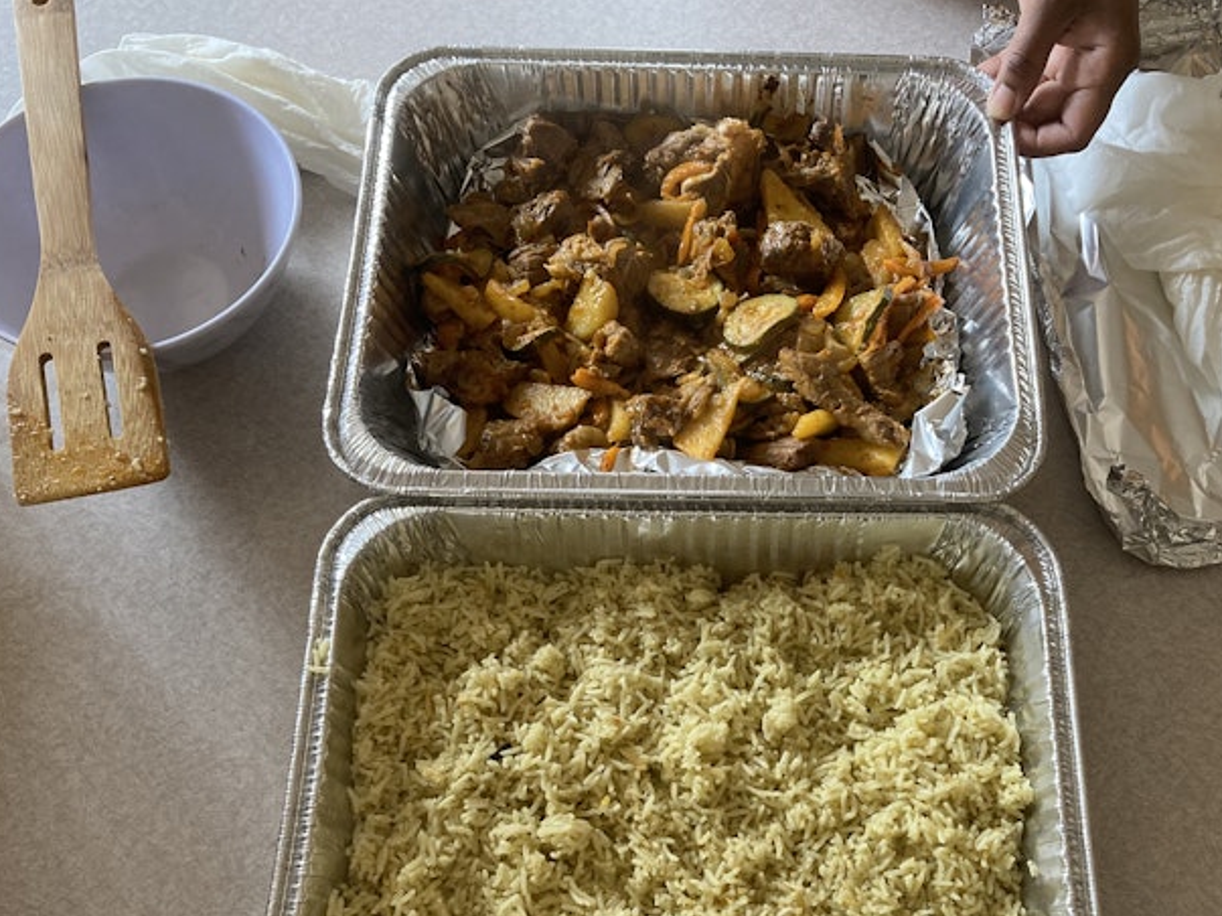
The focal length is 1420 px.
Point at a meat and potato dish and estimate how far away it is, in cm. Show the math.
Location: (679, 296)
Edges: (420, 292), (943, 304)
Span in the image = sqrt((943 - 420)^2 + (304 - 292)^2) = 523 px
Actual span: about 25.8 cm
Depth = focal length * actual span / span in the image = 1420 * 25.8 / 523 = 70.0 cm
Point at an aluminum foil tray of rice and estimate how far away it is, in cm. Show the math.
Location: (681, 829)
Edges: (280, 835), (1083, 823)
Span in the image = sqrt((1083 - 280)^2 + (835 - 823)^2) = 803 px
Actual span: about 32.8 cm
Depth = focal length * actual span / span in the image = 1420 * 32.8 / 803 = 58.0 cm
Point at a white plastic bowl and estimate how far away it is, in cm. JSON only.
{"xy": [148, 215], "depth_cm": 72.6}
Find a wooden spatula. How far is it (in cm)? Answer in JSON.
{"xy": [73, 292], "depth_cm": 62.7}
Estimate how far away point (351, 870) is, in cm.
57.7
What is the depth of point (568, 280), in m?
0.703
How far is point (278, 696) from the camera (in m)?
0.641
